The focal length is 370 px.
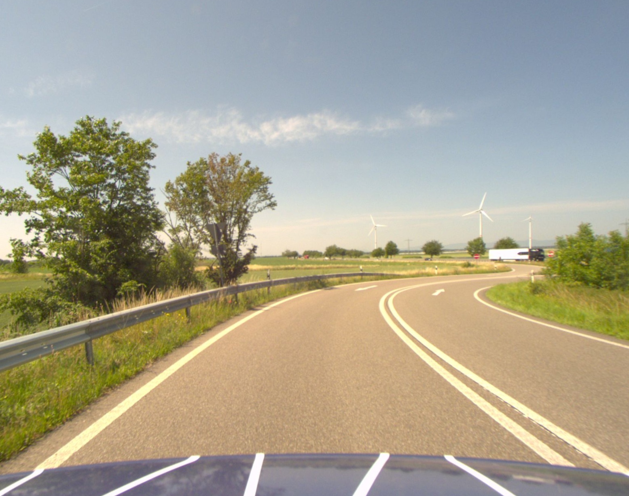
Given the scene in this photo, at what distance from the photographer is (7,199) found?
353 inches

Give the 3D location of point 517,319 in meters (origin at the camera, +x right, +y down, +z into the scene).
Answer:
(6.20, 2.28, 12.53)

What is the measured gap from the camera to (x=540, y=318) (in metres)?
12.3

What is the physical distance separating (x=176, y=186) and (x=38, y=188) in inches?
426

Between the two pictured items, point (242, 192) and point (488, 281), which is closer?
point (242, 192)

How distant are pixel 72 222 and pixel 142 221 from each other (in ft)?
6.73

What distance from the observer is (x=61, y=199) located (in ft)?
34.4

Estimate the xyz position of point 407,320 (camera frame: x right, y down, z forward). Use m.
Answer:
(2.67, 2.18, 11.37)

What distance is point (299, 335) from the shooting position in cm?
854

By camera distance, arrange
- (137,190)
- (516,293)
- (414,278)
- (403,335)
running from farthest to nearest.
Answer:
(414,278) → (516,293) → (137,190) → (403,335)

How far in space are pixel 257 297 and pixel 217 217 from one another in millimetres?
10415

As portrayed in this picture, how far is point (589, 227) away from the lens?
29.7 meters

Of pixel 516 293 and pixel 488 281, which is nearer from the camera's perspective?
pixel 516 293

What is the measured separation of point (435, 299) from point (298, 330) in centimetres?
1113

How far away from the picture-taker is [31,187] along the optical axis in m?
10.8

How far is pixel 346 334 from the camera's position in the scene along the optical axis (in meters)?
8.87

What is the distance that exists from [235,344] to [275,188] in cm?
1637

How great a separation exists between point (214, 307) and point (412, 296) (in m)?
11.7

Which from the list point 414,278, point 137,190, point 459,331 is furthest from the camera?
point 414,278

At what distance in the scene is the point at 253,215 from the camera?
2152 cm

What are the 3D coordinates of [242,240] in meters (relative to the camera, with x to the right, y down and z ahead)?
(-4.42, -0.46, 21.73)

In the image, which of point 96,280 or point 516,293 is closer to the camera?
point 96,280

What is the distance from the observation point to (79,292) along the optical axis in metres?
8.97
